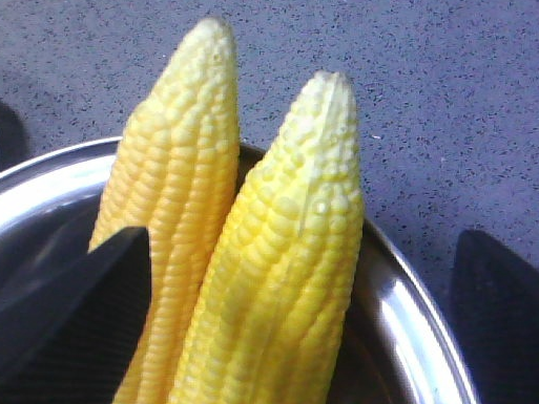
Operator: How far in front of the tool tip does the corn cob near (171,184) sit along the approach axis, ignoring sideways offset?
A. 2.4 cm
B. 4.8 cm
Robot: B
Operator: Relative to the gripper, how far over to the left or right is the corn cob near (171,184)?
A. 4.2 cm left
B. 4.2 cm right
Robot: A
